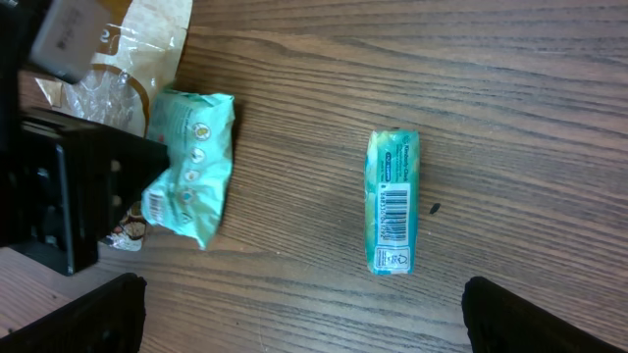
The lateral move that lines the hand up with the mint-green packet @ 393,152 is 41 mm right.
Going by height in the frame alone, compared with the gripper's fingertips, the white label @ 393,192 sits higher.
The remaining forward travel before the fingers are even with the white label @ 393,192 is 71 mm.
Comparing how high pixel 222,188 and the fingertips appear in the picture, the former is higher.
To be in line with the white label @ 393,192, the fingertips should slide 41 mm right.
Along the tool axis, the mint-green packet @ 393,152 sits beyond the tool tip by 78 mm.
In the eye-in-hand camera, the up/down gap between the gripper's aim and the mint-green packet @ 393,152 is 15 mm up.
